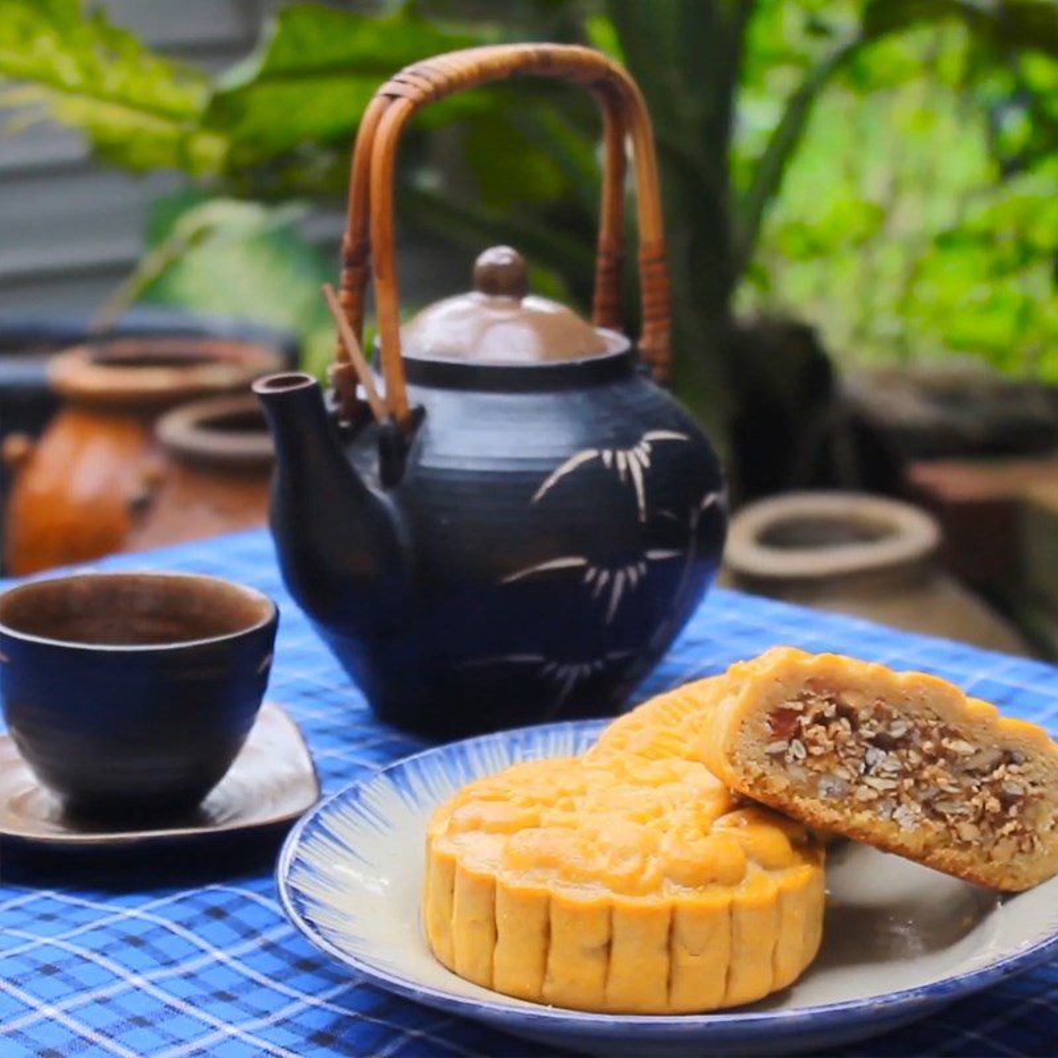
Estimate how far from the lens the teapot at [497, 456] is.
The teapot at [497, 456] sits about 786 mm away.
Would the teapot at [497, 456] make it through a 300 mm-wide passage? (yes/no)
Yes
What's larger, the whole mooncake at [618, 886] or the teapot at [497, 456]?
The teapot wins.
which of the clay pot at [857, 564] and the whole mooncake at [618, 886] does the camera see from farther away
Looks like the clay pot.
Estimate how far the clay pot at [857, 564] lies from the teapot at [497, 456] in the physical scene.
Just about 507 mm.
